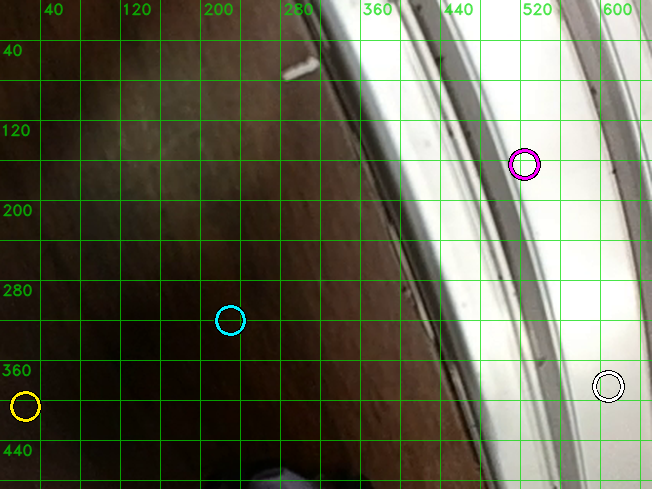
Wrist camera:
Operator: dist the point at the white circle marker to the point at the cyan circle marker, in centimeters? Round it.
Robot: Around 8 cm.
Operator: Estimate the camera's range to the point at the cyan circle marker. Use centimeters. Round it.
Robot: Around 9 cm.
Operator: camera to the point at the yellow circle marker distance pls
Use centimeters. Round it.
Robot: Around 9 cm.
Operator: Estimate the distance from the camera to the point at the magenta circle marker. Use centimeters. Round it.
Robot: Around 9 cm.
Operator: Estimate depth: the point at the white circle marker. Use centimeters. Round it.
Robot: Around 10 cm.
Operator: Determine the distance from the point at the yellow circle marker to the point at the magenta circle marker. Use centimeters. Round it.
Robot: Around 10 cm.
